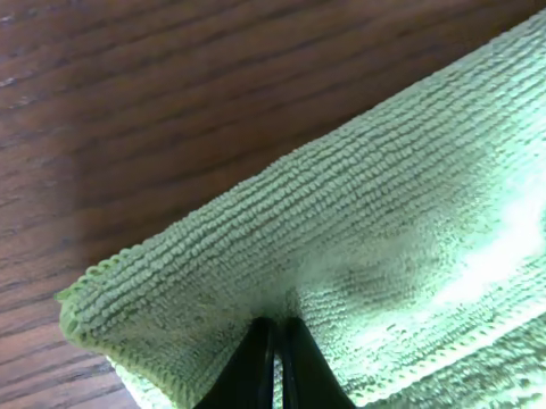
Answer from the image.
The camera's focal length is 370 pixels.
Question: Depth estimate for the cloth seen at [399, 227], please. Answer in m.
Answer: Its depth is about 0.084 m.

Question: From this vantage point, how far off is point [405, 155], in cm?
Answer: Point [405, 155] sits about 8.1 cm away.

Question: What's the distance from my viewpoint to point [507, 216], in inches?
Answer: Depth: 3.4 in.

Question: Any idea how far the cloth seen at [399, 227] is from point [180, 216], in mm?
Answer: About 53 mm apart.

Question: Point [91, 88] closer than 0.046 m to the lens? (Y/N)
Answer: N

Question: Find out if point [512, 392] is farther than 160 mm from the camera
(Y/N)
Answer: N

